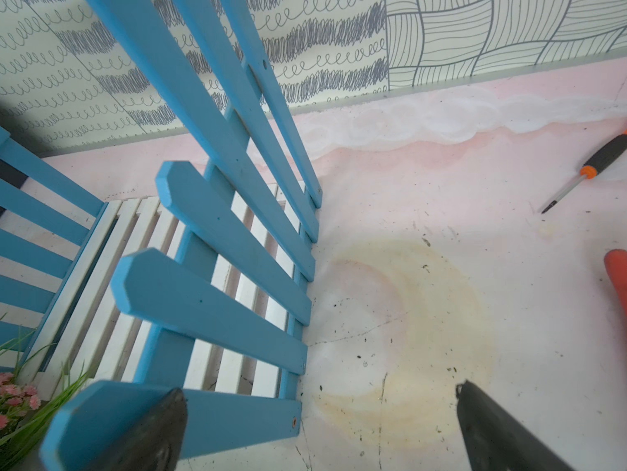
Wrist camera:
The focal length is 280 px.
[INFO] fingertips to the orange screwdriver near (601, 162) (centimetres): 28.4
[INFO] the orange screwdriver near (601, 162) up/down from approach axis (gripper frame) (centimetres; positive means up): 4.2
